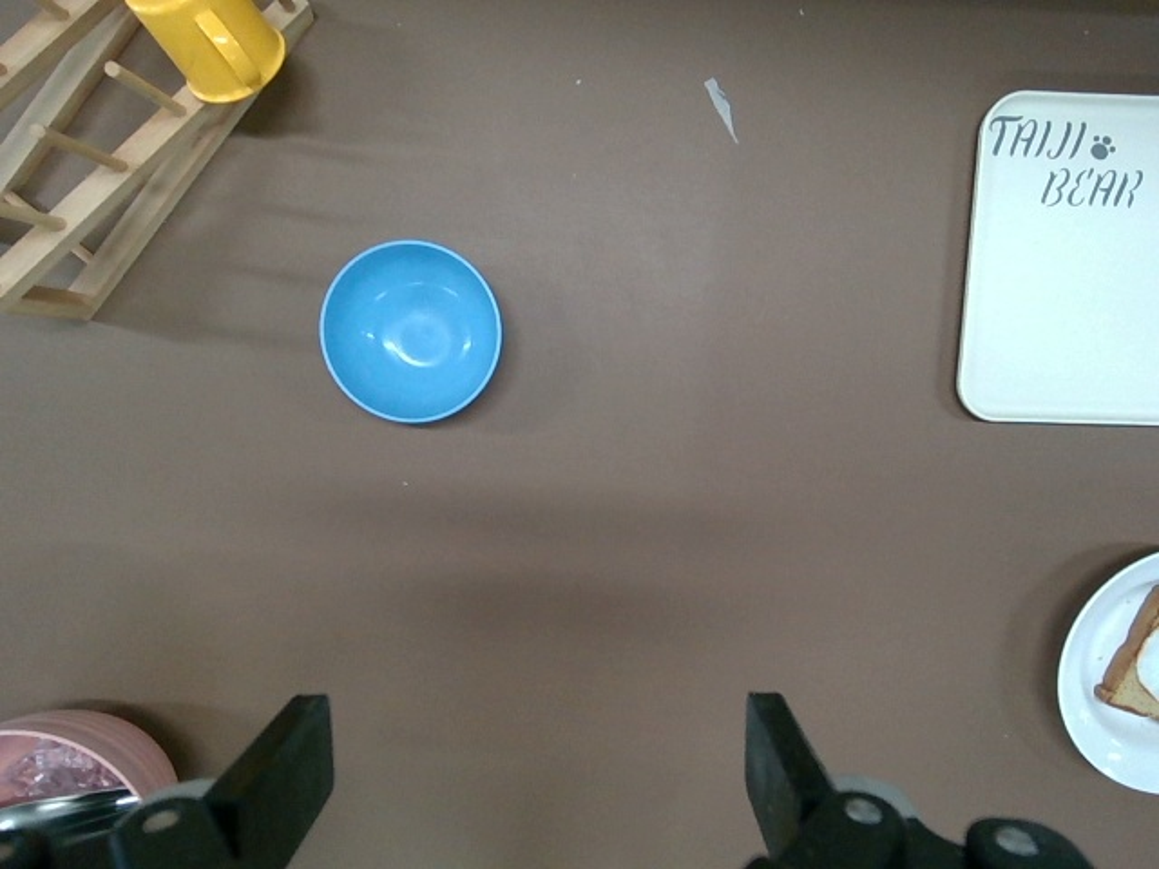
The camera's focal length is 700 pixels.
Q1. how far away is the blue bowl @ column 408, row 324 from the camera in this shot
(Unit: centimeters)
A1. around 55.5cm

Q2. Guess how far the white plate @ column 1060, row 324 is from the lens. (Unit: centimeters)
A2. around 58.0cm

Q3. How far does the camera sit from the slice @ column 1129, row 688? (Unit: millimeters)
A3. around 596mm

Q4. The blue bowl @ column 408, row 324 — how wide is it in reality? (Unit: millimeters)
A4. around 133mm

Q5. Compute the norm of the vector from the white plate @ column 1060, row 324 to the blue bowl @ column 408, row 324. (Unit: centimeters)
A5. around 53.7cm

